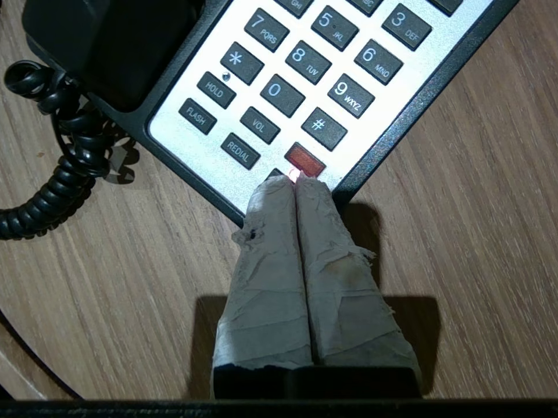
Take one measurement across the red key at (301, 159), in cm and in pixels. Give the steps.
Physical size ≈ 1.5 cm
Opposite edges: (289, 149), (320, 174)
Apparent size = √((320 − 289)² + (174 − 149)²) = 40 px
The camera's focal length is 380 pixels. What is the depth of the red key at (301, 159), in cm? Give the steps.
Depth = focal length × physical size / apparent size = 380 × 1.5 / 40 = 14.2 cm
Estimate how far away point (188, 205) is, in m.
0.18
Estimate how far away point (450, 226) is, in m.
0.17
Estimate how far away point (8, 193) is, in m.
0.19
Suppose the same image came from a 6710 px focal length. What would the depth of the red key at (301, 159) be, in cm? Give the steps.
Depth = focal length × physical size / apparent size = 6710 × 1.5 / 40 = 251.6 cm
